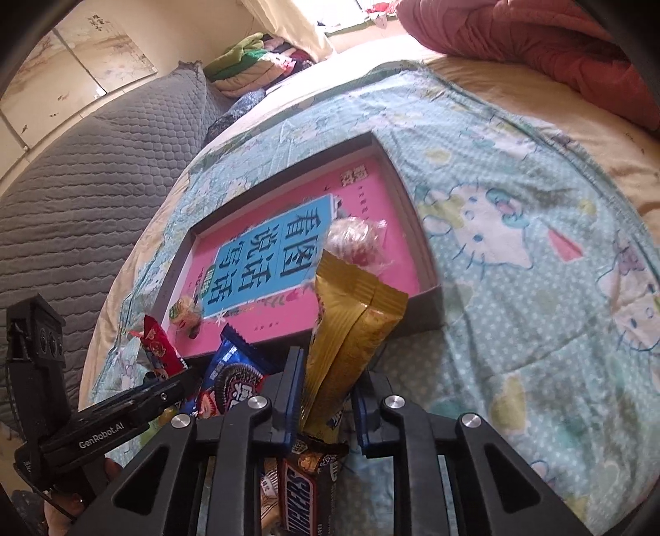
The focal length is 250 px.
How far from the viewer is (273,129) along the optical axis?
1.716 ft

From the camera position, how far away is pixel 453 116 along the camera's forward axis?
0.252 metres

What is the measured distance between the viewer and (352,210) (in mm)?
226

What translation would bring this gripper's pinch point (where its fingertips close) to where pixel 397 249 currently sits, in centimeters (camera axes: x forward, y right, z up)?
(4.4, 4.9, 6.5)

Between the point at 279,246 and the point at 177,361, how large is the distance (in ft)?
0.472

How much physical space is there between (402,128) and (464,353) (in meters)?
0.303

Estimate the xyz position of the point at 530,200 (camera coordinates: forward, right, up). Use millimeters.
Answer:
(148, 167, 72)

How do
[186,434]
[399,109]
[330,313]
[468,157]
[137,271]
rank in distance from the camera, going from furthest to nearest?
[137,271]
[399,109]
[468,157]
[330,313]
[186,434]

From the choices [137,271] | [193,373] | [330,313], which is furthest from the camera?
[137,271]

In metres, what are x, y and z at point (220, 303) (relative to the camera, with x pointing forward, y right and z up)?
(0.245, -0.110, -0.015)

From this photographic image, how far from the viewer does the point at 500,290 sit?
0.412ft

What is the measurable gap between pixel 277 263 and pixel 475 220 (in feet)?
0.574

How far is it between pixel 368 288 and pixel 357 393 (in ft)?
0.124

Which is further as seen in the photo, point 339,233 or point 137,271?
point 137,271

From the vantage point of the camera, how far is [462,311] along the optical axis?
0.131 metres

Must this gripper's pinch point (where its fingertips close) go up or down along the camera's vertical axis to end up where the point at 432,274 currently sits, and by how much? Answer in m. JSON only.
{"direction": "up", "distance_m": 0.044}

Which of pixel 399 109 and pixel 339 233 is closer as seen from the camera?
pixel 339 233

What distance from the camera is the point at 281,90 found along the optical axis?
95.7cm

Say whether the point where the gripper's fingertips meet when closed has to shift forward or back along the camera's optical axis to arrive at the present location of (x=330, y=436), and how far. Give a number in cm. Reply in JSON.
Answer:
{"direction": "back", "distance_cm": 2.2}

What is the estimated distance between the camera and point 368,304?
0.272 feet

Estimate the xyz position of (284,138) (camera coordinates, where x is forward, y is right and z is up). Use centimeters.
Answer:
(44.8, -8.7, 30.7)

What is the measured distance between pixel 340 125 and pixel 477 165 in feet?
0.884

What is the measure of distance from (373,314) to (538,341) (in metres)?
0.101

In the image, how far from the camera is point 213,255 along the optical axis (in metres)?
0.316

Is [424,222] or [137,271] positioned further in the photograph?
[137,271]

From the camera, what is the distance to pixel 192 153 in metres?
0.946

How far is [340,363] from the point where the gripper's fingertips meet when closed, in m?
0.042
